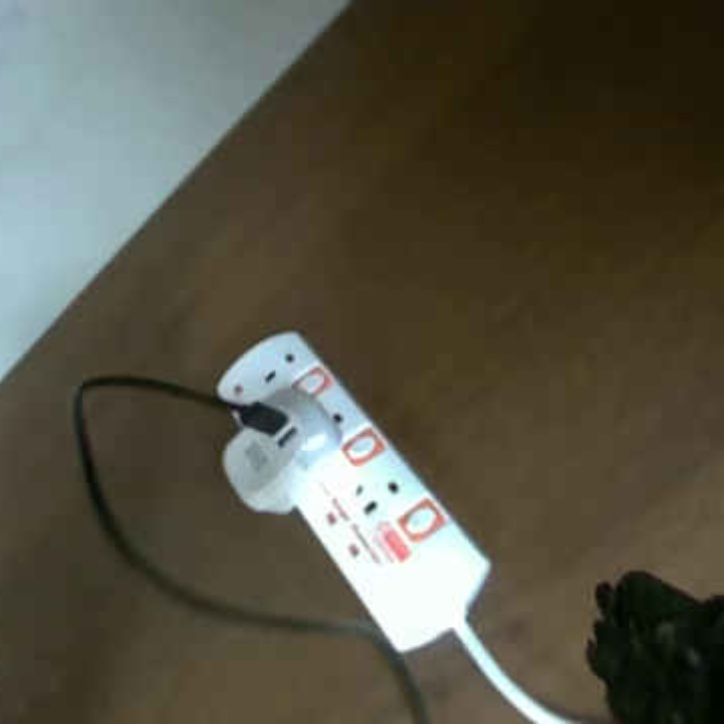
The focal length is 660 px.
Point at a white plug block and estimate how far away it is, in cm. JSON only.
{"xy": [413, 564], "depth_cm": 34.4}
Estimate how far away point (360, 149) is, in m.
0.477
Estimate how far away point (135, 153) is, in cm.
51.2
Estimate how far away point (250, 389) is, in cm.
42.4
